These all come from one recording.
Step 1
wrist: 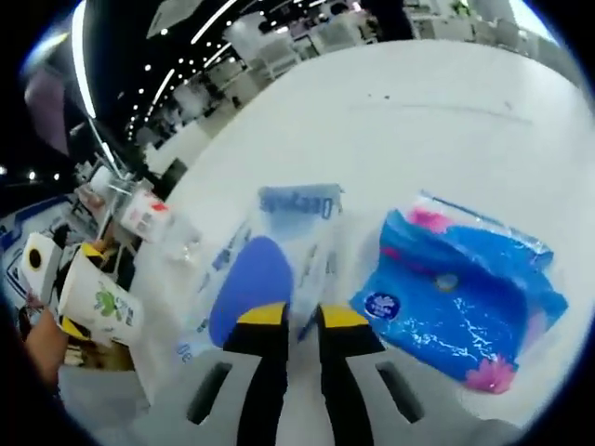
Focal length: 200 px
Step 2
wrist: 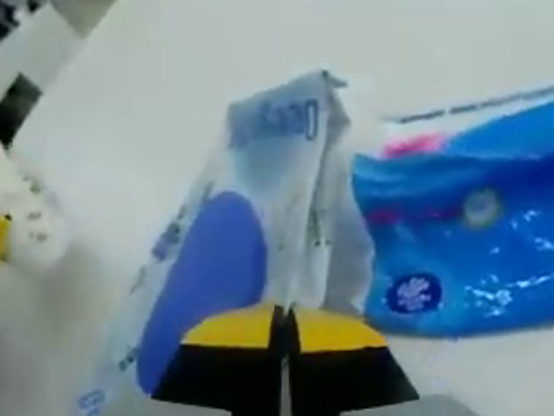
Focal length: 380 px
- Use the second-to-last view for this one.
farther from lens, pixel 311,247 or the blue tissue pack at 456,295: pixel 311,247
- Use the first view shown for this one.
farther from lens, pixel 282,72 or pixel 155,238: pixel 282,72
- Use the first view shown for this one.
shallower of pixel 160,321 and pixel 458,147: pixel 458,147
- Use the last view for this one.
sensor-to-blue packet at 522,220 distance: 122 mm
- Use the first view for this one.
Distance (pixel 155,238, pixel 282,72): 2877 mm
